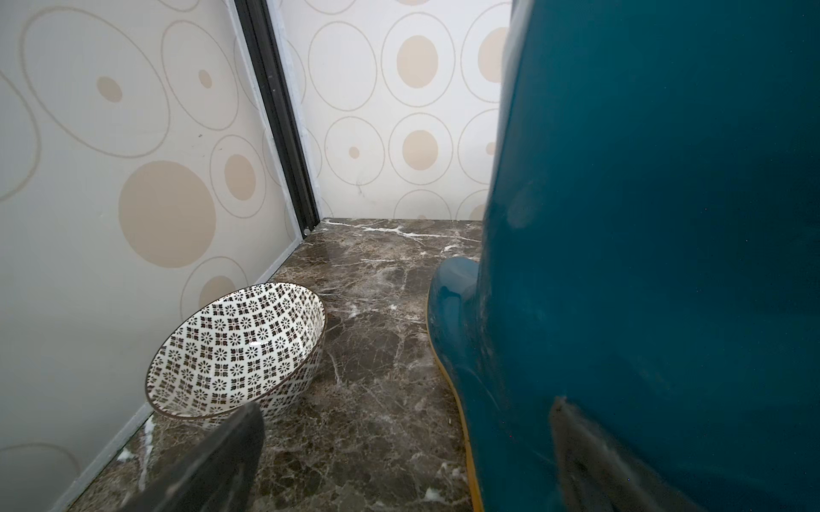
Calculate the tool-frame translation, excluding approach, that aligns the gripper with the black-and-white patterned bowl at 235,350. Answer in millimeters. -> left: 148, then down: 94
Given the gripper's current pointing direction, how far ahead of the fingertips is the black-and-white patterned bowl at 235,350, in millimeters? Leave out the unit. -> 124
